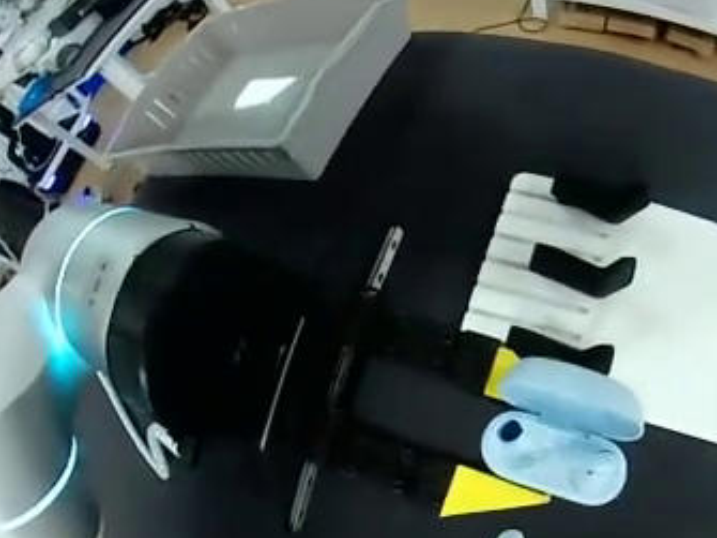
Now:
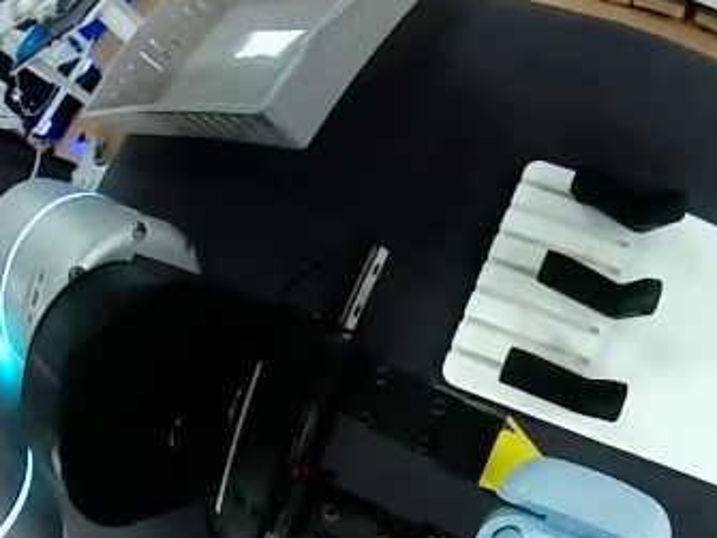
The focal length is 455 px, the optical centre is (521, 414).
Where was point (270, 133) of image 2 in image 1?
[287, 166]
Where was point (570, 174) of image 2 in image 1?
[550, 180]
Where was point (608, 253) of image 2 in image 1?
[591, 245]
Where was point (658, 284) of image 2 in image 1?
[632, 260]
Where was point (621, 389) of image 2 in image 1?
[609, 349]
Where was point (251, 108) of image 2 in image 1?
[269, 142]
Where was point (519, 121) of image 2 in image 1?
[502, 140]
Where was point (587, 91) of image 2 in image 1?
[561, 109]
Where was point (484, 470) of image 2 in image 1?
[487, 383]
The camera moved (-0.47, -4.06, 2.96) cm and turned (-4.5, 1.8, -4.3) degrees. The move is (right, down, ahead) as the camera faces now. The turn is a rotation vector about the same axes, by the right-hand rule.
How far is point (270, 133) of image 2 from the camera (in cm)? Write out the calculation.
Same point in image 1: (287, 166)
Lens distortion: too large to triangulate
Depth ≈ 25.5 cm
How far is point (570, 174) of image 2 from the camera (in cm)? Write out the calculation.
Same point in image 1: (550, 180)
Lens distortion: too large to triangulate
Depth ≈ 26.3 cm
